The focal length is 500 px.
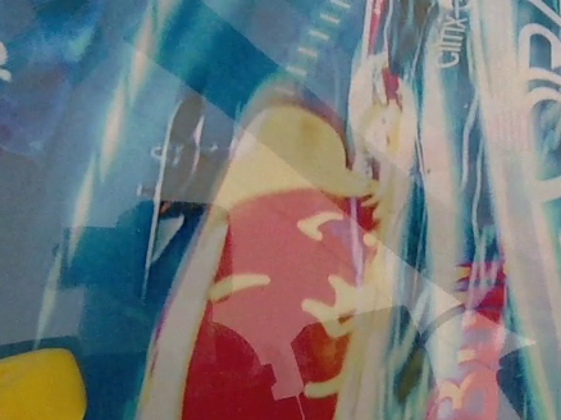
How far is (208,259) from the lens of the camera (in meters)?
0.110

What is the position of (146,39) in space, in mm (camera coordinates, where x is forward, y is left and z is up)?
(109, 29, 37)

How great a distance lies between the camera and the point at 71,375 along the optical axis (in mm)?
96

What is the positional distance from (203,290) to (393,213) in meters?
0.048

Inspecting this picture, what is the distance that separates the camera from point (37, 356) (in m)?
0.090

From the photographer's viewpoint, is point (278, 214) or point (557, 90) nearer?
point (278, 214)

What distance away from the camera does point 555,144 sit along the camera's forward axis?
13.4 cm

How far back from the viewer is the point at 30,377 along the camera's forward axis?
0.278 feet

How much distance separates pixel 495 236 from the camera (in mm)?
126

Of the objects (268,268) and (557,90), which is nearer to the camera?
(268,268)

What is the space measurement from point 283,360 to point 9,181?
0.066 meters

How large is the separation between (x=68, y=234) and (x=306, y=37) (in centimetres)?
6.8

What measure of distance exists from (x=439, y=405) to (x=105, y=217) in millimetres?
87

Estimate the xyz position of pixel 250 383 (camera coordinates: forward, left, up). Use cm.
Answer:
(10.9, 0.6, -3.7)

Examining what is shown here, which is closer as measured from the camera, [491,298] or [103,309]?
[103,309]

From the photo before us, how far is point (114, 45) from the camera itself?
107mm

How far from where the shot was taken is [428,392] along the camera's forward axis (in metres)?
0.119

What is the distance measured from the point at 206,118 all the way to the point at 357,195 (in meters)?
0.039

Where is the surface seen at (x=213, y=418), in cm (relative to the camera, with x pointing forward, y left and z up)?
(10.6, 1.4, -4.3)

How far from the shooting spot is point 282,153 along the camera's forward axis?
4.51 inches

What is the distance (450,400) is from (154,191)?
8.4 cm
